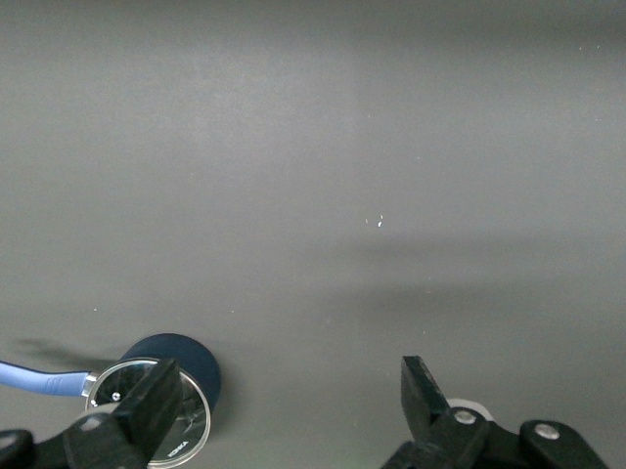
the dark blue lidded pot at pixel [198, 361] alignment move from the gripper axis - 162 mm to the left, then 149 mm down
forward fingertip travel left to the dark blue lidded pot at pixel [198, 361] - 372 mm
